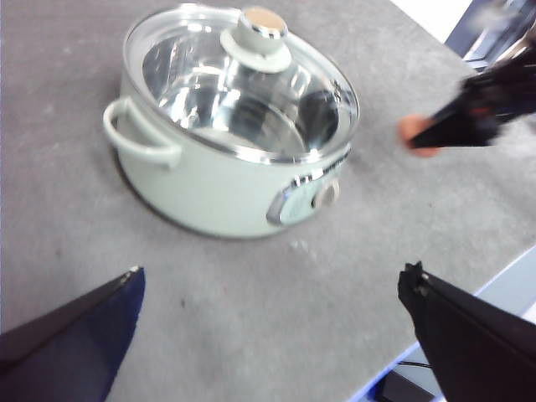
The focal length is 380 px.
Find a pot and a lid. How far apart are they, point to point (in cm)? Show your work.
Pot: at (235, 116), depth ≈ 47.0 cm
Lid: at (235, 54), depth ≈ 34.6 cm
Offset across the image ≈ 3.2 cm
Depth offset = 47.0 − 34.6 = 12.4 cm
Distance = √(offset across the image² + depth offset²) = √(3.2² + 12.4²) = 12.8 cm
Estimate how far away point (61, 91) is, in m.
0.48
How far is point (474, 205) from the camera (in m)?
0.60
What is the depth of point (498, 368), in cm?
8.6
